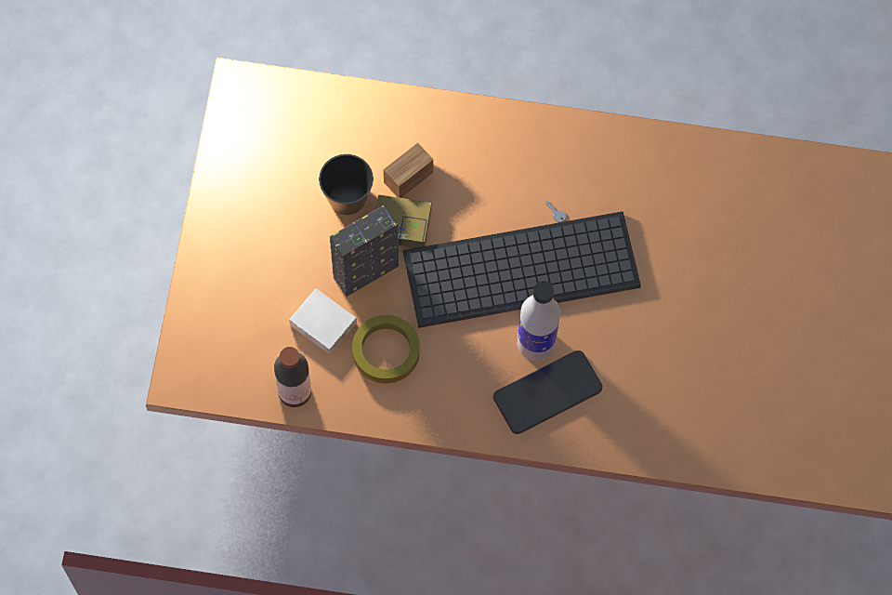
> Please report the distance between the lens and point (521, 238). Reply in plain English.
It's roughly 3.78 meters from the lens.
> Please report the distance between the lens and the cup at (346, 182). Reply in plain English.
It's roughly 3.82 meters from the lens.
> Please report the distance between the lens and the bottle at (539, 323). Reply in plain English.
It's roughly 3.58 meters from the lens.
> Please report the distance between the lens and the keyboard at (518, 266). Reply in plain English.
It's roughly 3.76 meters from the lens.
> Please report the distance between the lens and point (697, 48). Reply in plain English.
It's roughly 4.78 meters from the lens.
